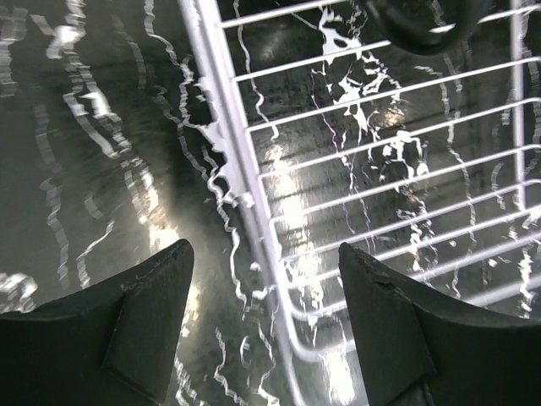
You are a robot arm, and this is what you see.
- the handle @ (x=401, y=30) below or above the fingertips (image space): above
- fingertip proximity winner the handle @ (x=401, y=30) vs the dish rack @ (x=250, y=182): the dish rack
